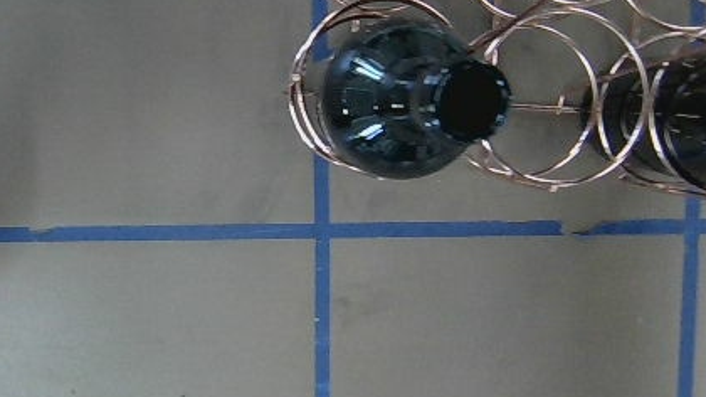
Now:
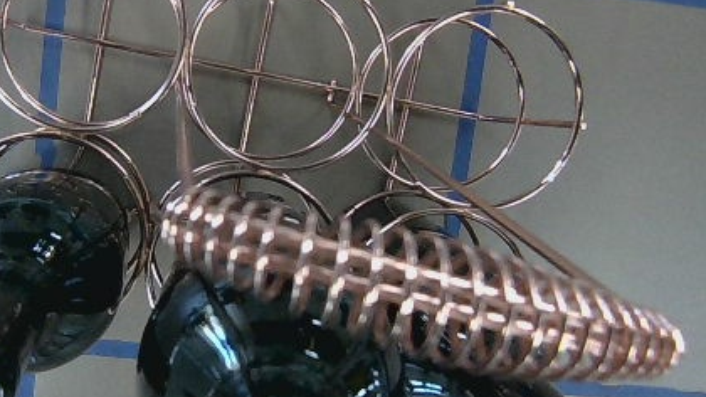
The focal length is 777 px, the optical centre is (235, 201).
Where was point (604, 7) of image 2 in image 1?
out of view
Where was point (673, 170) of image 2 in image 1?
out of view
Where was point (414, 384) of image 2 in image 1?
out of view
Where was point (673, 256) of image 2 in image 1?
out of view
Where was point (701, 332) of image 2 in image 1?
out of view
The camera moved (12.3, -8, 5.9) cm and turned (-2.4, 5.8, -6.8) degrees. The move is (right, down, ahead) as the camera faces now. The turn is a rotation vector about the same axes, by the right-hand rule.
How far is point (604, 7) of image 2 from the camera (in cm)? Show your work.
Same point in image 1: out of view, so can't triangulate
Depth ≈ 44.7 cm
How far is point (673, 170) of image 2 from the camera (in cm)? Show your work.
Same point in image 1: out of view, so can't triangulate
Depth ≈ 46.3 cm
